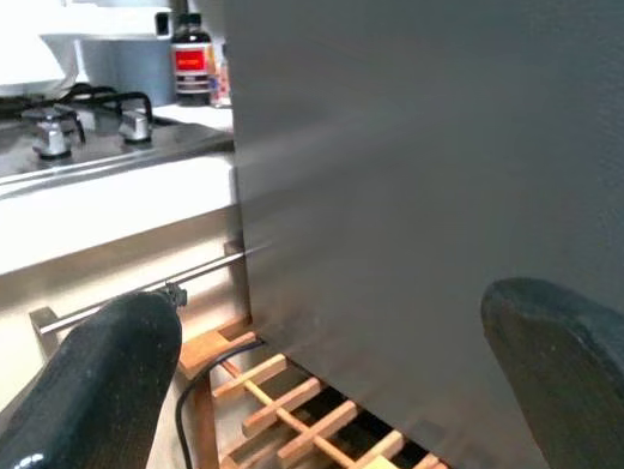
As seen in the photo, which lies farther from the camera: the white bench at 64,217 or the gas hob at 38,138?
gas hob
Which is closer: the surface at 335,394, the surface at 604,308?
surface at 604,308
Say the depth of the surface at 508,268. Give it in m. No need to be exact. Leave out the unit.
0.25
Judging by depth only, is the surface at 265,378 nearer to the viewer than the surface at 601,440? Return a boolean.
False
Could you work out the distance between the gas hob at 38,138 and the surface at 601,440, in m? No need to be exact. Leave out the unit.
0.47
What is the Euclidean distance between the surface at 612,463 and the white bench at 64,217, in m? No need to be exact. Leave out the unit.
0.37
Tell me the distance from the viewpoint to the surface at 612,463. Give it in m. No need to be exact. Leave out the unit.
0.07
